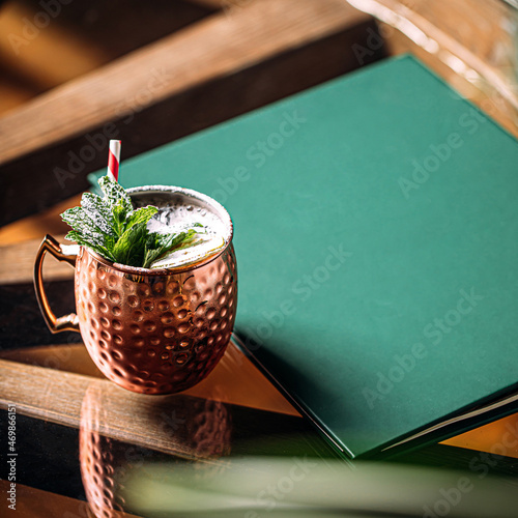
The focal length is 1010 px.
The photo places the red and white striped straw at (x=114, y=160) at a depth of 556 millimetres.
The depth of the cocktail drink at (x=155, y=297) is 531 millimetres.
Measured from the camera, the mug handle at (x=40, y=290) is 578 millimetres away.
